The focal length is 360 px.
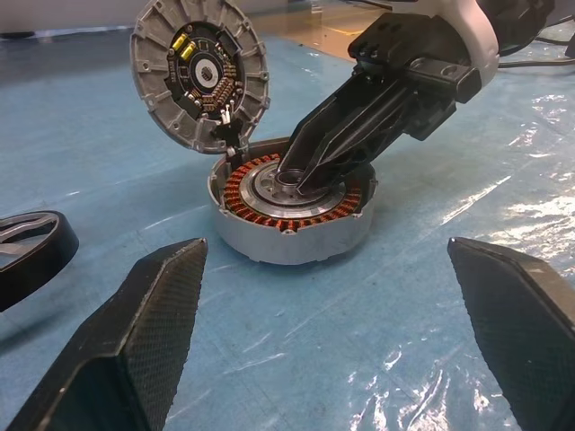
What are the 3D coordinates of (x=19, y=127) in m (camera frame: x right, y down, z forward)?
(-0.246, -0.084, 0.317)

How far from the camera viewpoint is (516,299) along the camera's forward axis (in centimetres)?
7.4

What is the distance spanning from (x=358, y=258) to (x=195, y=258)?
12.3 centimetres

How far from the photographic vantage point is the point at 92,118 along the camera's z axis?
33.3 centimetres

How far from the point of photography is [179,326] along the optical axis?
82 mm

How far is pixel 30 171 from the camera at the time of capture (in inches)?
10.29

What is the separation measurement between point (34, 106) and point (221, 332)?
0.343m

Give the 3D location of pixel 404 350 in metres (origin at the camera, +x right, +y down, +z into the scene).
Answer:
(0.051, 0.058, 0.155)

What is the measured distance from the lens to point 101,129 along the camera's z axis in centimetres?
31.5

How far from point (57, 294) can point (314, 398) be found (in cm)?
13.5

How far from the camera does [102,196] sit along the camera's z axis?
23.8cm

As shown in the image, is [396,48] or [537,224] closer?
[396,48]

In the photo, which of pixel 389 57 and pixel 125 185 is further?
pixel 125 185

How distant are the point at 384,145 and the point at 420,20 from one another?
6.3cm

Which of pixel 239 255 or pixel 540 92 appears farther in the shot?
pixel 540 92

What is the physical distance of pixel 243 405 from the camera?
0.137m

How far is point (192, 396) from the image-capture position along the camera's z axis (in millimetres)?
138

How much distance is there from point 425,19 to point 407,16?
0.035ft

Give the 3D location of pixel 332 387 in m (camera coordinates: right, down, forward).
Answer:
(0.018, 0.069, 0.143)

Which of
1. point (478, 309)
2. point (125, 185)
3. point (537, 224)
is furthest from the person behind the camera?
point (125, 185)

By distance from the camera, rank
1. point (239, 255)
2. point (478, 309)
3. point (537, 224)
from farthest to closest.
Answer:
point (537, 224), point (239, 255), point (478, 309)

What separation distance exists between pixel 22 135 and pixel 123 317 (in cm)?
32.8

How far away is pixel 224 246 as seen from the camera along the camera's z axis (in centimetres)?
20.3
